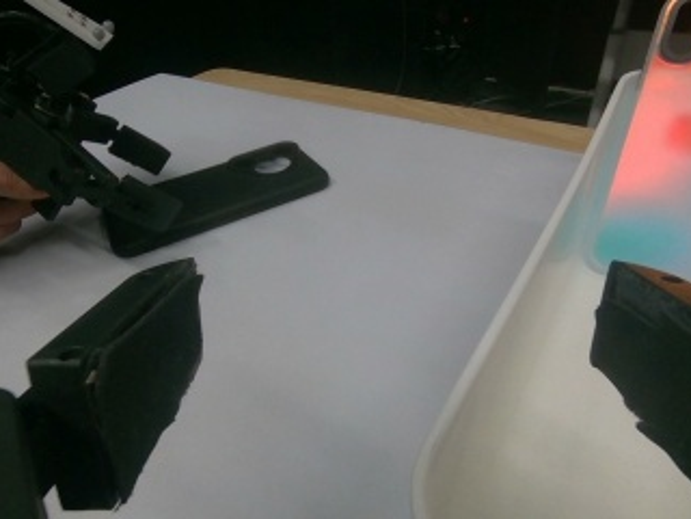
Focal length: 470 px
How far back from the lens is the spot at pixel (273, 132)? 45.6 centimeters
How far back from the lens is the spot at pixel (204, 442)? 20.7 centimeters
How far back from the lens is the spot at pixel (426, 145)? 40.9 centimeters
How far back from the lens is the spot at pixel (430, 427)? 20.4 centimeters
